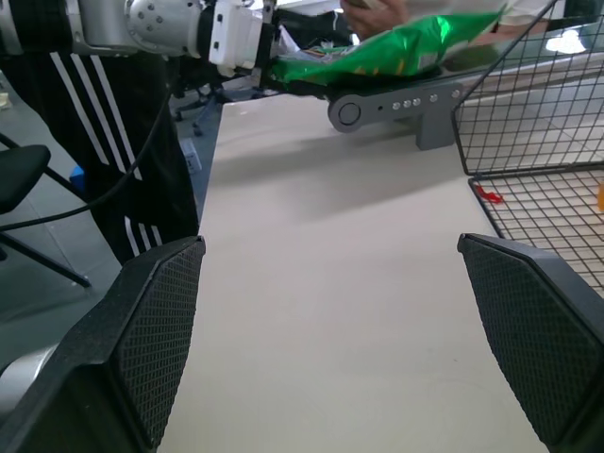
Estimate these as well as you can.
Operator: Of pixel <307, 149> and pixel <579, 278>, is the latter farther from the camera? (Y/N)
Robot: N
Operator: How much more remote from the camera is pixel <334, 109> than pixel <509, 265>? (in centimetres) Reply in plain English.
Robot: In this image, pixel <334, 109> is behind pixel <509, 265> by roughly 27.3 cm.
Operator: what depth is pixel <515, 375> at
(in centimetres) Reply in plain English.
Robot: The estimated depth of pixel <515, 375> from the camera is 7.7 cm.
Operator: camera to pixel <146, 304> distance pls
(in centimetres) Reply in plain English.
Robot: Pixel <146, 304> is at a depth of 6.6 cm.
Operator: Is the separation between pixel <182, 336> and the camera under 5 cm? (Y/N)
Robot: N
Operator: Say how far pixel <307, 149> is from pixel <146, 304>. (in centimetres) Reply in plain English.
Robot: Pixel <307, 149> and pixel <146, 304> are 37.6 cm apart.
